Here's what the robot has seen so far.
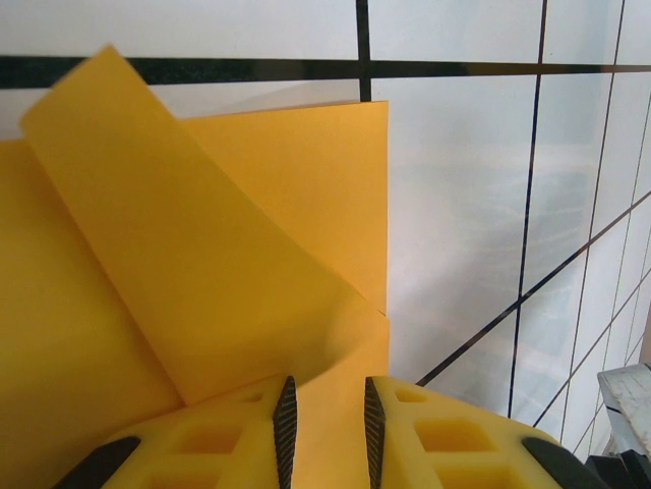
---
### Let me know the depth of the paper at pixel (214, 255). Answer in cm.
7.2

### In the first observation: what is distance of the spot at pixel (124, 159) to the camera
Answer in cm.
6.0

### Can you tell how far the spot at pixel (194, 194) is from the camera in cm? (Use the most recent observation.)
6.8

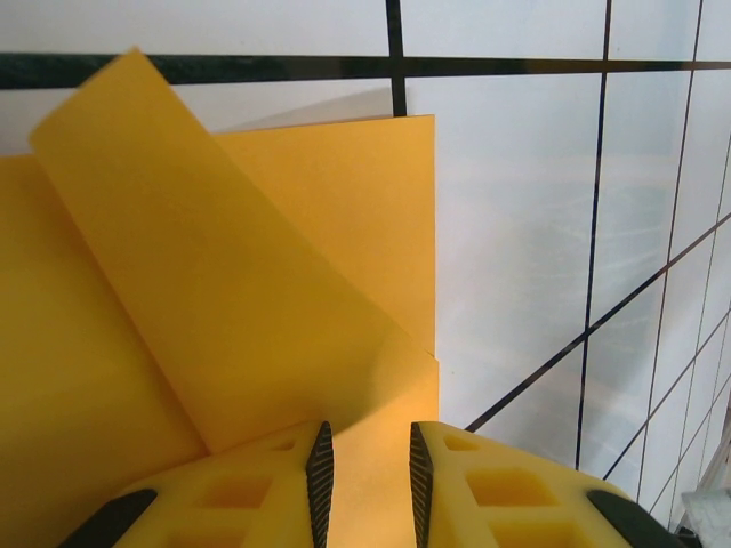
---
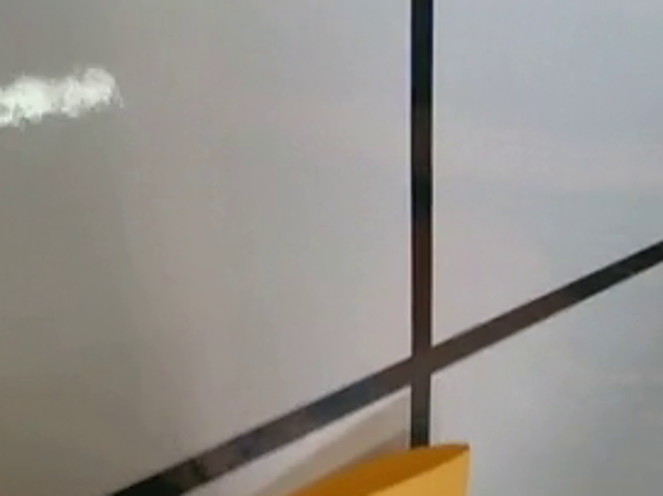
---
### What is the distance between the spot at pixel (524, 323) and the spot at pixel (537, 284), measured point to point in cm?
0.6

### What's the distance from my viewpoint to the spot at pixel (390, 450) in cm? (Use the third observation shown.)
12.2

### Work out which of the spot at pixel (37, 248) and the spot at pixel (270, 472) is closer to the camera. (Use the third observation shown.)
spot at pixel (37, 248)

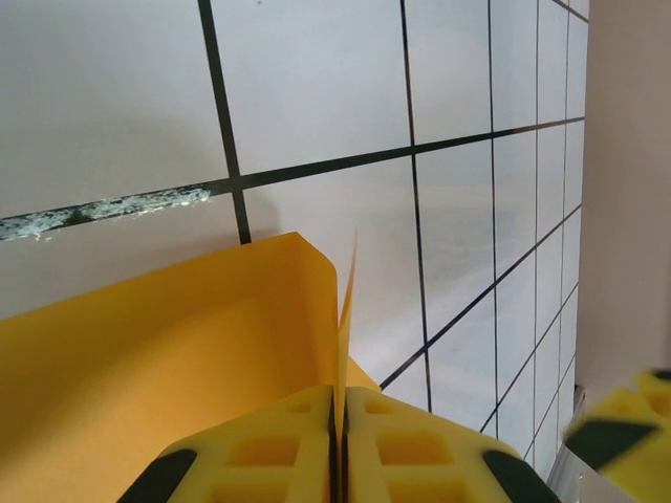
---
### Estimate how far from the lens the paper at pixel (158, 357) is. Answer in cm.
10.4

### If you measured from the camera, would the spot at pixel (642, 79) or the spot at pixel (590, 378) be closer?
spot at pixel (642, 79)

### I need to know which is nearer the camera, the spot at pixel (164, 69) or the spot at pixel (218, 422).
spot at pixel (164, 69)

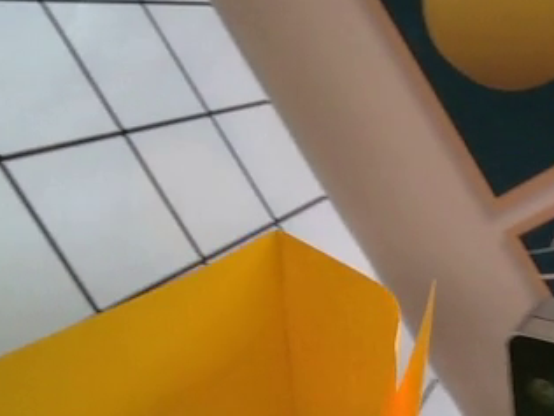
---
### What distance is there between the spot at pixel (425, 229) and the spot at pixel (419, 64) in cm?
16.0

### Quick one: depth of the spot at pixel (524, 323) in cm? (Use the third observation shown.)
14.0

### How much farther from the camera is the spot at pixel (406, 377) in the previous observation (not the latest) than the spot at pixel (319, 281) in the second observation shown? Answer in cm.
12.0

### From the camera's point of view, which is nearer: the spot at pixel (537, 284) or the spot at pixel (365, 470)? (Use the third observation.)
spot at pixel (365, 470)

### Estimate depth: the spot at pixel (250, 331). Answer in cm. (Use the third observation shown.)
10.0

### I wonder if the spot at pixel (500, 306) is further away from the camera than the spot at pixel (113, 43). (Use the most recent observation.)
yes

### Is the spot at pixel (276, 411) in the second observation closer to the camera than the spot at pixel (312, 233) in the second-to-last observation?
yes

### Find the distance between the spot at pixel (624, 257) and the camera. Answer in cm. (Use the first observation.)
32.7

